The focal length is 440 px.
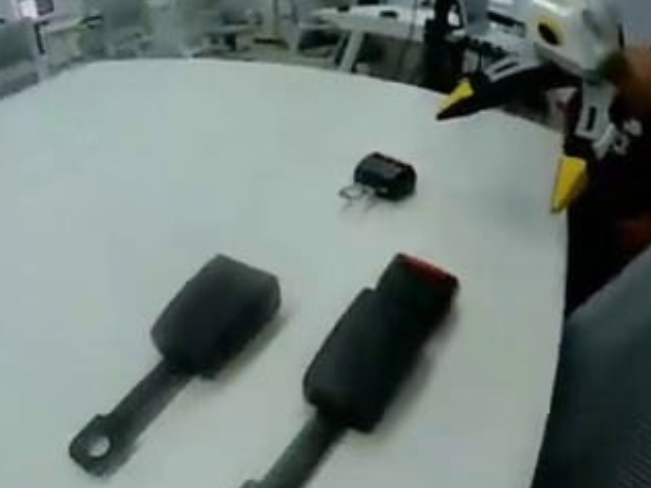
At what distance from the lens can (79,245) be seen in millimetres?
324

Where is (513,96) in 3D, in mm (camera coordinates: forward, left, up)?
(378, -182, 143)

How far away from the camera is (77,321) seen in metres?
0.256

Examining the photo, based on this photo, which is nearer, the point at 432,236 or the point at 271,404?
the point at 271,404

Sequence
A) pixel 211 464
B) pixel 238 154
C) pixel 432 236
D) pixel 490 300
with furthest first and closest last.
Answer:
pixel 238 154 > pixel 432 236 > pixel 490 300 > pixel 211 464

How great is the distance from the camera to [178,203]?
0.379 m

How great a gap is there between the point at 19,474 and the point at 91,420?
50mm

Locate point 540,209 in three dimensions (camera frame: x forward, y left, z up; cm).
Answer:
(43.3, -23.1, 4.3)

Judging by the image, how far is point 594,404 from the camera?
0.747 ft

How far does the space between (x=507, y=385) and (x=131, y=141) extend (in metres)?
0.478

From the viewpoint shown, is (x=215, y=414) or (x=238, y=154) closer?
(x=215, y=414)

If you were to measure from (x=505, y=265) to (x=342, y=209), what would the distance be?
0.483 feet

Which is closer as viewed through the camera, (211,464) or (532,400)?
(211,464)

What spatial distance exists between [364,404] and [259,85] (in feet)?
2.021

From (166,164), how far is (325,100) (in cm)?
29.8

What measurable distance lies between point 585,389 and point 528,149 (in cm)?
41.6

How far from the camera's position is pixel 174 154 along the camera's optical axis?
465 millimetres

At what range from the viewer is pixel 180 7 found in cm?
303.2

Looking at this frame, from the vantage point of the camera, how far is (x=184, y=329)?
0.231 m

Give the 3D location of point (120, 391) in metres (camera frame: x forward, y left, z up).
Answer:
(0.217, 0.113, -0.082)

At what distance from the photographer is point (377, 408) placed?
0.691 feet

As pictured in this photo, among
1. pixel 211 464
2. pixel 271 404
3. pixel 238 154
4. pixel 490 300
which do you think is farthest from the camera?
pixel 238 154

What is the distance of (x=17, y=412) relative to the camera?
0.187 meters
